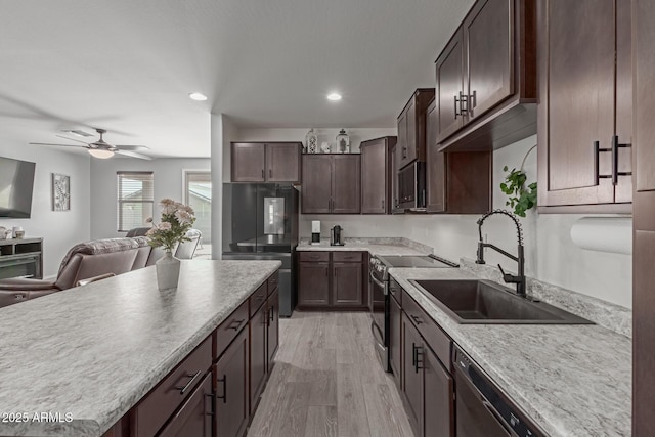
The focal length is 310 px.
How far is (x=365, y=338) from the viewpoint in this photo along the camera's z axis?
3.37 m

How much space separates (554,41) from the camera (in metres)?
1.03

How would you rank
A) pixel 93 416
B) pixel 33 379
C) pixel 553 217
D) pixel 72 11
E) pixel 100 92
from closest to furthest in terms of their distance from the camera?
pixel 93 416, pixel 33 379, pixel 553 217, pixel 72 11, pixel 100 92

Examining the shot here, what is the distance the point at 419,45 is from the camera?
2.50 m

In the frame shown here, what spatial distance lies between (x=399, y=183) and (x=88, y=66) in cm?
319

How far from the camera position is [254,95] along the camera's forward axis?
351 centimetres

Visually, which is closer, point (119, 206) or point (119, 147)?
point (119, 147)

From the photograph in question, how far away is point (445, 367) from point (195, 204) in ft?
23.0

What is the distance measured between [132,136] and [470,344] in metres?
6.05

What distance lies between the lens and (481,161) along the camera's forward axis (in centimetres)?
221

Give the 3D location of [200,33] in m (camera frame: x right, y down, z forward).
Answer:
(-0.95, -1.37, 2.32)

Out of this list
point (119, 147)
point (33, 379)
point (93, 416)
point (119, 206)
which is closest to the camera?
point (93, 416)

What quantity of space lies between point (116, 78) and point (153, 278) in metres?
2.27

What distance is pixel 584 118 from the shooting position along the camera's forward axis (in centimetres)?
90

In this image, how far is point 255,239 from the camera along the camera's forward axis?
4070mm

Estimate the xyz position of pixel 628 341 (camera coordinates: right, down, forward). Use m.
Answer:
(1.02, 0.42, 1.06)

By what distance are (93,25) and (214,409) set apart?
264 cm

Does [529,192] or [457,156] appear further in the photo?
[457,156]

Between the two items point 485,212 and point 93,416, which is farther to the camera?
point 485,212

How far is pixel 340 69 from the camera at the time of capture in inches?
114

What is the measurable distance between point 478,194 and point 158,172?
7032 mm

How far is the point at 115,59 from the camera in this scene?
107 inches

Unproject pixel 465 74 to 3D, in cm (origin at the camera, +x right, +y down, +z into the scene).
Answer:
(73, -76, 165)
